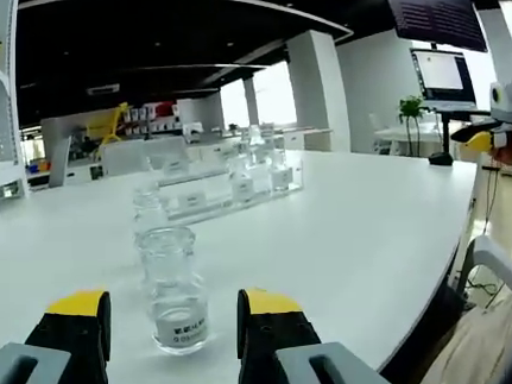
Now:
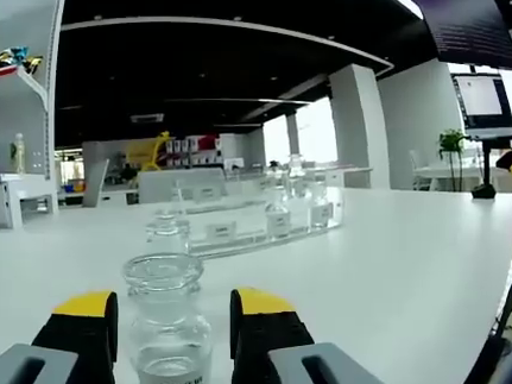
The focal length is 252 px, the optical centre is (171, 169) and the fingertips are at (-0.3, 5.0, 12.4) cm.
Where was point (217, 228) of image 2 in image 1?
[188, 198]
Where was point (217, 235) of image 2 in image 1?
[189, 204]
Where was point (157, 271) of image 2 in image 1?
[159, 242]
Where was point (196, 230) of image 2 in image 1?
[169, 200]
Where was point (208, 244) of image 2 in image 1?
[181, 212]
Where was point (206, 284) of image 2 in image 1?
[195, 248]
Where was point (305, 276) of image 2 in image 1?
[271, 236]
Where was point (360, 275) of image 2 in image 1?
[320, 233]
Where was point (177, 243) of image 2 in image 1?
[162, 216]
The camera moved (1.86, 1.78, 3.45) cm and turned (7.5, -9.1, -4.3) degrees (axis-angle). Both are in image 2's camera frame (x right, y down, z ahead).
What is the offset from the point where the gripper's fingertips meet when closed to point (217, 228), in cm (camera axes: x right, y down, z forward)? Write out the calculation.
Match in image 1: (188, 198)
Lens distortion: small
With the camera's turn undone = (188, 198) rotated by (-7.5, 9.1, 4.3) degrees = (226, 236)
Shift in x = 226 - 217 = 9 px, too small to triangulate
Depth by eye: about 37.7 cm
Right of the camera: about 7.1 cm
Down from the camera: about 9.2 cm
From the fingertips = (right, down, depth) - fingertips = (7.1, 9.2, 37.7) - (-0.3, 5.0, 12.4) = (7.4, 4.2, 25.3) cm
Between the fingers? no
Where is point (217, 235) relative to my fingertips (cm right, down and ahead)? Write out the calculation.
Match in image 1: (189, 204)
Lens distortion: too large to triangulate
Depth by eye: about 37.6 cm
Right of the camera: about 7.1 cm
Down from the camera: about 10.3 cm
From the fingertips = (right, down, depth) - fingertips = (7.1, 10.3, 37.6) - (-0.3, 5.0, 12.4) = (7.4, 5.3, 25.2) cm
Between the fingers? no
